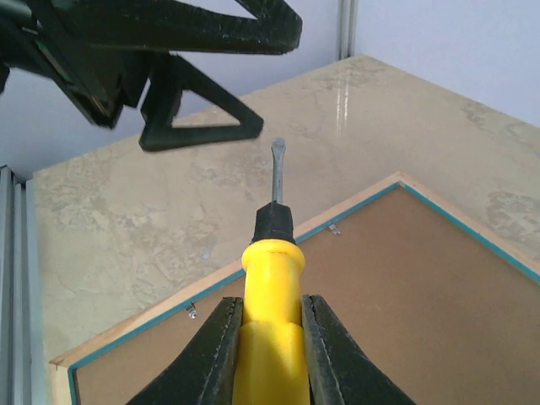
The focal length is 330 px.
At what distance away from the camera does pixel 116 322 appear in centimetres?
33.6

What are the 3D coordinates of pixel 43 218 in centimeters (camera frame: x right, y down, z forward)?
(-32.1, 2.6, 46.2)

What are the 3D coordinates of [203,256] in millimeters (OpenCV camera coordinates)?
(-77, 65, 386)

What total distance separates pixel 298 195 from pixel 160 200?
192mm

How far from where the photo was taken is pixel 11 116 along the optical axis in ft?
1.739

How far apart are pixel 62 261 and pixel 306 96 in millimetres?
484

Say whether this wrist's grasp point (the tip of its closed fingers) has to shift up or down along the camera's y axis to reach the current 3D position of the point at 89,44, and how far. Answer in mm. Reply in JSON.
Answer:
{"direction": "up", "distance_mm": 87}

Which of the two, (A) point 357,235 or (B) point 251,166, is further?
(B) point 251,166

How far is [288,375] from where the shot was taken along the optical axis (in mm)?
75

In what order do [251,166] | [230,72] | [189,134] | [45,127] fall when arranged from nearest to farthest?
[189,134] → [251,166] → [45,127] → [230,72]

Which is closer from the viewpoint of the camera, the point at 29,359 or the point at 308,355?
the point at 308,355

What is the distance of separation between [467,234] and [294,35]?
0.324 m

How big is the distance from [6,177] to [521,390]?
0.722 meters

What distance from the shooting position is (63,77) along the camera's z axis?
5.60 inches

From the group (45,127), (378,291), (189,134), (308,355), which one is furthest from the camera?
(45,127)

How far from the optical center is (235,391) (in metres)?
0.075

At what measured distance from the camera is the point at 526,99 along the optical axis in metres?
0.497

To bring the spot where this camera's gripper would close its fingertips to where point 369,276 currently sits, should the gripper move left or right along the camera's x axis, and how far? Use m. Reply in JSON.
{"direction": "right", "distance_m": 0.100}

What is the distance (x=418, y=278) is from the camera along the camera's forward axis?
32.7 cm

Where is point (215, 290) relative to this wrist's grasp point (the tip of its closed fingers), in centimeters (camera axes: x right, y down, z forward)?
(-5.7, 6.0, 24.6)

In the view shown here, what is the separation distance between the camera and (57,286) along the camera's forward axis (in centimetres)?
37.7

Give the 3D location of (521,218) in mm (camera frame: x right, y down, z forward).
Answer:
(292, 20, 379)

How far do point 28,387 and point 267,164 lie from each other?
14.78 inches

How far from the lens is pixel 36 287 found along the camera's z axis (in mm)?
383

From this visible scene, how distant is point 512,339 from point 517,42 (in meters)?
0.429

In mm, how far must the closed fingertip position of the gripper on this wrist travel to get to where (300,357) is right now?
18
